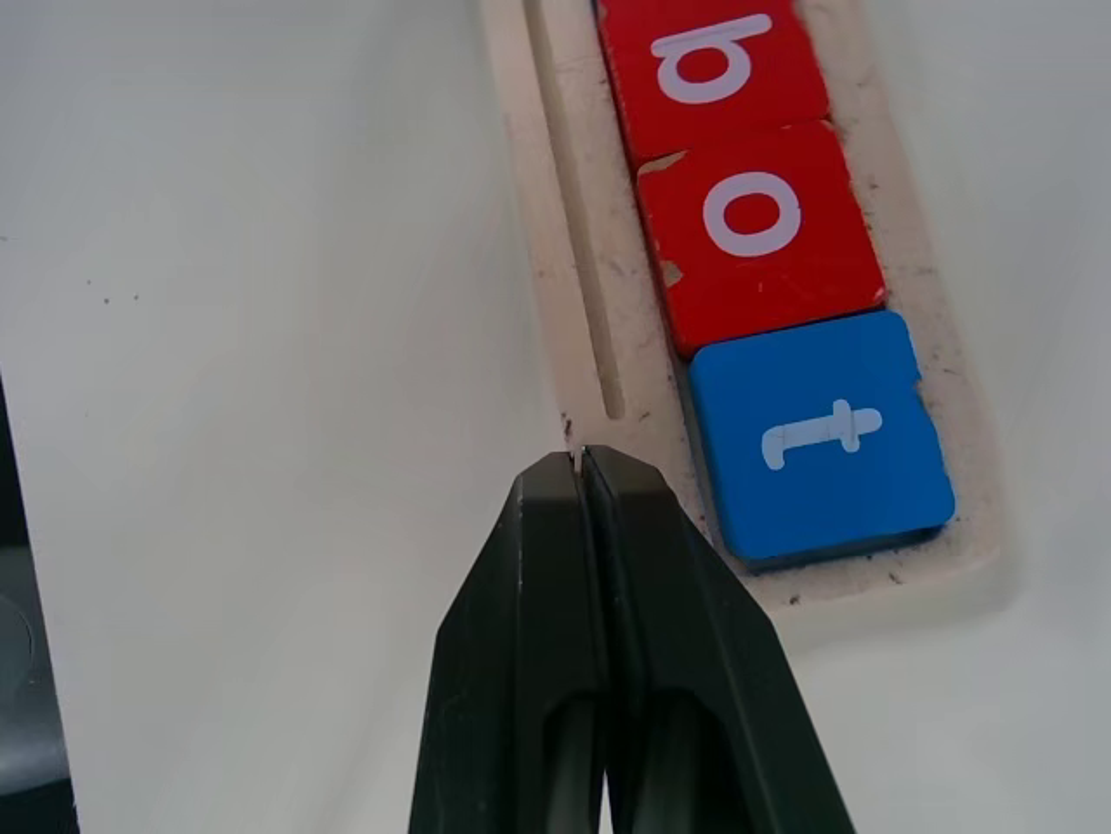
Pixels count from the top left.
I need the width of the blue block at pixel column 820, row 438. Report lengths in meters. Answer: About 0.031 meters
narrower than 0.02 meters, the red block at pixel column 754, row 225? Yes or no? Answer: No
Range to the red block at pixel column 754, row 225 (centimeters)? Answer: About 10.4 centimeters
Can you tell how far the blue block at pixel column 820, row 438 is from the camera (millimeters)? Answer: About 96 millimeters
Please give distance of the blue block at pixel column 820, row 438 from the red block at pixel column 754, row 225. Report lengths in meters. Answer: About 0.034 meters
